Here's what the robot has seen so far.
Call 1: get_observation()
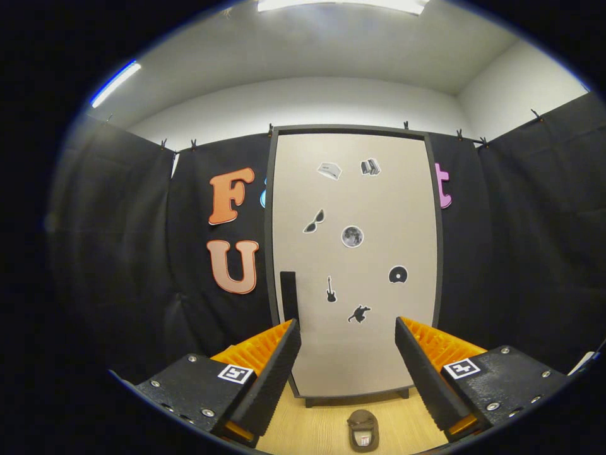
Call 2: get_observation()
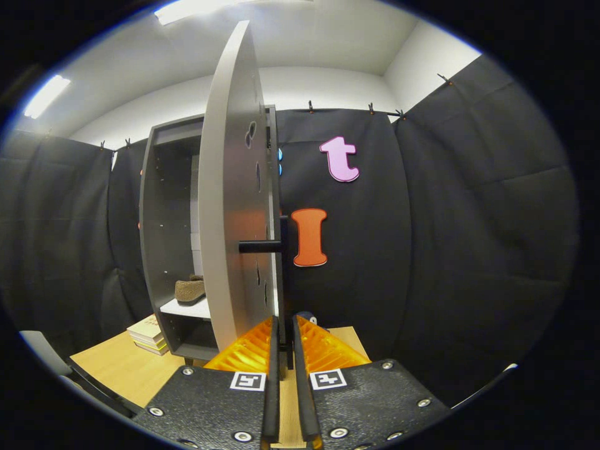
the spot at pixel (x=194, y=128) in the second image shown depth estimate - 45.1 cm
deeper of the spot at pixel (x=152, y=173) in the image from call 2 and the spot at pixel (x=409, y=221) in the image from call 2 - the spot at pixel (x=409, y=221) in the image from call 2
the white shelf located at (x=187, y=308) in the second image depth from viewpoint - 45.1 cm
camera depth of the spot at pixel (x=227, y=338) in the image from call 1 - 99.2 cm
